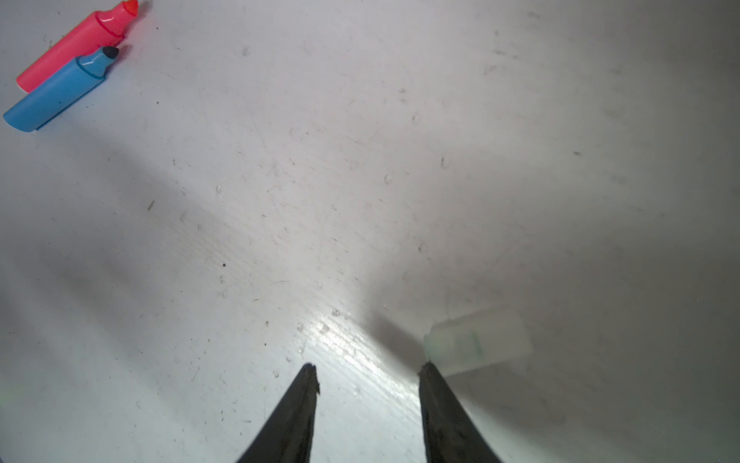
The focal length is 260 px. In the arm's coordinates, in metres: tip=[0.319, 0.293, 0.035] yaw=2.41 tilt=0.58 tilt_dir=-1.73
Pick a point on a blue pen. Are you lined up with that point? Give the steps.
Blue pen: pixel (81, 76)
Where the gripper would land: (383, 348)
Error right in the image ~ -0.194 m
Error up in the image ~ 0.141 m
Image right, in the arm's axes = (cos(yaw), sin(yaw)) = (cos(2.41), sin(2.41)) = (-0.744, 0.668)
Image up, in the arm's axes = (-sin(yaw), cos(yaw)) = (-0.668, -0.744)
Move = error right * image right + error up * image up = -0.194 * (-0.744, 0.668) + 0.141 * (-0.668, -0.744) = (0.050, -0.234) m
Goal = tip + move = (0.319, 0.293) + (0.050, -0.234) = (0.369, 0.059) m
Distance to move = sqrt(0.050**2 + (-0.234)**2) = 0.239 m
Lined up (within 0.02 m)? 0.239 >= 0.02, so no
